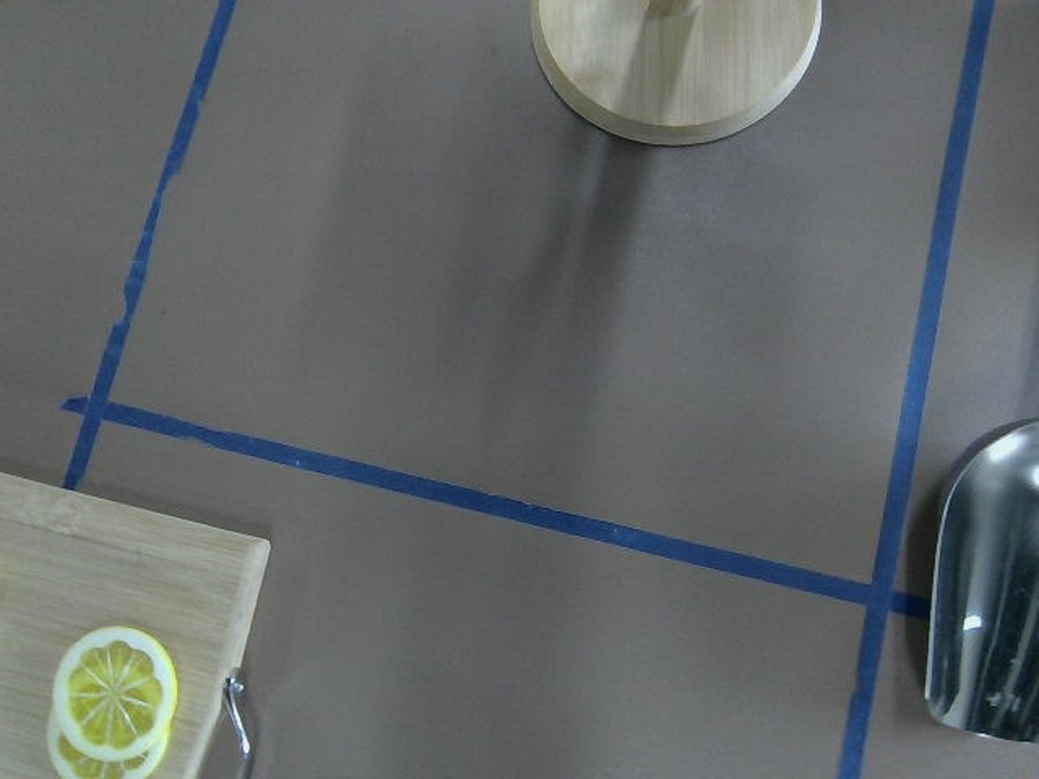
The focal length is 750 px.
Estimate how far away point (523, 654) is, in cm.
36.0
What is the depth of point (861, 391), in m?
0.367
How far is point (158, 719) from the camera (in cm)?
34.5
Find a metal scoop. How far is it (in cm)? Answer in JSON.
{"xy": [982, 658], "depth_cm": 32.6}
